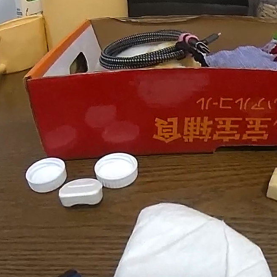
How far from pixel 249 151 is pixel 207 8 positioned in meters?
0.414

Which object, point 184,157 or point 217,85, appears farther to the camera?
point 184,157

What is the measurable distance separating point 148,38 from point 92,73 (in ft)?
0.445

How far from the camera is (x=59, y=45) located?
0.917 feet

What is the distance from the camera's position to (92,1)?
17.45 inches

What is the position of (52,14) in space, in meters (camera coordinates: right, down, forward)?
(-0.138, -0.197, 0.459)

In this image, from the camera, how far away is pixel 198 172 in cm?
21.7

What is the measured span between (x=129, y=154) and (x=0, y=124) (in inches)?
6.60

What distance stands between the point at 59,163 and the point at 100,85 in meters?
0.064

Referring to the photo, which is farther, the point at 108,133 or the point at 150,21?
the point at 150,21

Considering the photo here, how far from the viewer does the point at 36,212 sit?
0.198 metres

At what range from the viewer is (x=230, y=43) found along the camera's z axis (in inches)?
15.78

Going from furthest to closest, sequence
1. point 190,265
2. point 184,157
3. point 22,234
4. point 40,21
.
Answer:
1. point 40,21
2. point 184,157
3. point 22,234
4. point 190,265

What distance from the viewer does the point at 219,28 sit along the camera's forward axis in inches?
15.43

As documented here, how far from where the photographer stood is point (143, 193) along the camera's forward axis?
20.4 centimetres

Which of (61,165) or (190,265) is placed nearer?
(190,265)

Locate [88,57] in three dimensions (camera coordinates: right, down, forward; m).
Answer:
(-0.058, -0.094, 0.356)

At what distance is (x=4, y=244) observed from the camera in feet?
0.581

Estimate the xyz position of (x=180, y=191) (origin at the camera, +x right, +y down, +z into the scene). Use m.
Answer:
(0.027, 0.034, 0.202)

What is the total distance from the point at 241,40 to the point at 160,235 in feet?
1.094

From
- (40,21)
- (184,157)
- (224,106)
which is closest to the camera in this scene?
(224,106)

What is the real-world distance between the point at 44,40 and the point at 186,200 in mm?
402

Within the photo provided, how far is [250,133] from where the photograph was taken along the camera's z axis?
0.725ft
